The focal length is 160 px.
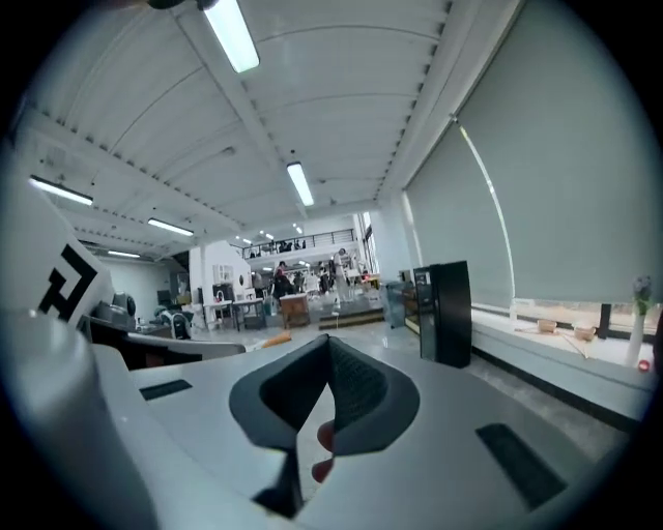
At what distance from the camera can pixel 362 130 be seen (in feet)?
5.401

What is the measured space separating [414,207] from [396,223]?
558mm

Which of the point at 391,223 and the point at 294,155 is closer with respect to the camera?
the point at 294,155

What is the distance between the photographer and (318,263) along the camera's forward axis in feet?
17.178

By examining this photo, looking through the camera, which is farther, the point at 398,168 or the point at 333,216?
the point at 333,216

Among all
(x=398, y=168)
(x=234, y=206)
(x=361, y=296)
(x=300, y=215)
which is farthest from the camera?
(x=361, y=296)

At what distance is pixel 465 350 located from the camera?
1.060 metres

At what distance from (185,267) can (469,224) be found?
6.772 m

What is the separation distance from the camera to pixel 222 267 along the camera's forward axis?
14.253 ft

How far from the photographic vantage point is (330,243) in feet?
16.808

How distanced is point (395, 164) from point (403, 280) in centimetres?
208.4

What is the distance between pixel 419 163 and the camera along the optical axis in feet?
6.284

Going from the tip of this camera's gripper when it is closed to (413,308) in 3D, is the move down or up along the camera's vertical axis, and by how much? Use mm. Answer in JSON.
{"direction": "down", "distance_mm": 764}

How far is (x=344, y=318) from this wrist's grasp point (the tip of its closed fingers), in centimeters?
334.8

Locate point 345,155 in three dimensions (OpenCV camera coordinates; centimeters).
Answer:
(20.9, -161.4, 209.7)

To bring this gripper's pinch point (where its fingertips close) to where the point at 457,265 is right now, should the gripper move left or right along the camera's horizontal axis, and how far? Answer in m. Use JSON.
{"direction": "right", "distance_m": 1.098}

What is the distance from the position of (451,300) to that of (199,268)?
591.5cm

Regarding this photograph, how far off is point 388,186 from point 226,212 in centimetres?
345.4

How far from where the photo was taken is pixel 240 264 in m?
4.944

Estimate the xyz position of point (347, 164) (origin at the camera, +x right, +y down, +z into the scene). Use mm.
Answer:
(259, -1601, 2296)

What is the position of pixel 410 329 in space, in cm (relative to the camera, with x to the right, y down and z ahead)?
(128.4, 109.8, 226.9)

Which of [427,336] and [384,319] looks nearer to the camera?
[427,336]

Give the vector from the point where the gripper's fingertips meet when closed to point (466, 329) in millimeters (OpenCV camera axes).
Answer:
(1220, 554, 975)

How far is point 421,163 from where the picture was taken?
1.894 meters

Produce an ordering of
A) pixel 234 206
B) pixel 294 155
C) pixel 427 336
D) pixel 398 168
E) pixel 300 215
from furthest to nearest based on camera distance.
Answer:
pixel 300 215
pixel 234 206
pixel 398 168
pixel 294 155
pixel 427 336

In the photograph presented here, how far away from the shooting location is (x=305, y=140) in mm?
1685

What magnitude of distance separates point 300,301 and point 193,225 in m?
3.168
